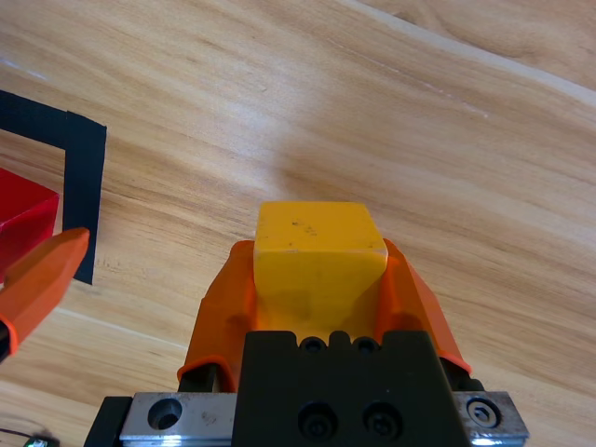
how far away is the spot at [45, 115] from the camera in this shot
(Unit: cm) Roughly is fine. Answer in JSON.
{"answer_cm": 18}
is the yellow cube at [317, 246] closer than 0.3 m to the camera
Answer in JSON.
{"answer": true}
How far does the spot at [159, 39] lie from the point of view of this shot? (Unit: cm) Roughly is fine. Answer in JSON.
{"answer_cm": 16}
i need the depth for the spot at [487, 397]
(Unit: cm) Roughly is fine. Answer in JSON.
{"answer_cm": 8}
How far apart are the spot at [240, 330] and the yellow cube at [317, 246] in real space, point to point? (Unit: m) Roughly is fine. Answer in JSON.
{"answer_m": 0.04}
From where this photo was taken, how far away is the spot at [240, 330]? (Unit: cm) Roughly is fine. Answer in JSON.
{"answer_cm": 10}
